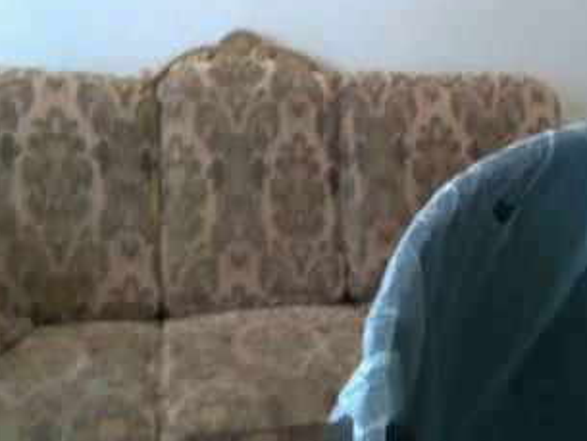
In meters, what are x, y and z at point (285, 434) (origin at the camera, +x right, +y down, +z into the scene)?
(-0.017, 0.320, 1.255)

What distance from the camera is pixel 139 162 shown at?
1802 mm

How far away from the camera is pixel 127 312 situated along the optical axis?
1.763 m

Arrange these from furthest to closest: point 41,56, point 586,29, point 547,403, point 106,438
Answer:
point 586,29 → point 41,56 → point 106,438 → point 547,403

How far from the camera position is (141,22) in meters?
2.059

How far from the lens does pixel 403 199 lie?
1.898m

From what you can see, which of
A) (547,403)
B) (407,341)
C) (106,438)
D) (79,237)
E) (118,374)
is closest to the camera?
(407,341)

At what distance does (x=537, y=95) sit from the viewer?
202.6cm

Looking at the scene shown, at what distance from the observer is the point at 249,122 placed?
1.862 m

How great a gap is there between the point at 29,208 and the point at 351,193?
2.963ft

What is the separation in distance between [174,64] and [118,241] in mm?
450

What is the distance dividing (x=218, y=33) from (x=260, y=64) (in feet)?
0.900

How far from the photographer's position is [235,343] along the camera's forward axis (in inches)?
60.98

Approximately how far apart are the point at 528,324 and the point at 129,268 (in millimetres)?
1592

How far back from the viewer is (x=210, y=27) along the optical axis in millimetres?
2103

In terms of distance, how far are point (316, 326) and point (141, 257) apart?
0.520 m

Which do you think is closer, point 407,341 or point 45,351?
point 407,341

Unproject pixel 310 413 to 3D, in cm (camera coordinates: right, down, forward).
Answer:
(3.4, 29.4, 127.6)

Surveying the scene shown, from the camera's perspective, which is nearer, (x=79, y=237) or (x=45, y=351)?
(x=45, y=351)

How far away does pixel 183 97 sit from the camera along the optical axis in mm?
1847

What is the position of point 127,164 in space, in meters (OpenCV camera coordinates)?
(-0.466, -0.119, 1.791)

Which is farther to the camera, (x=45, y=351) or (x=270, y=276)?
(x=270, y=276)

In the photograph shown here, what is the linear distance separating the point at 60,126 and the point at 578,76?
1.872 meters
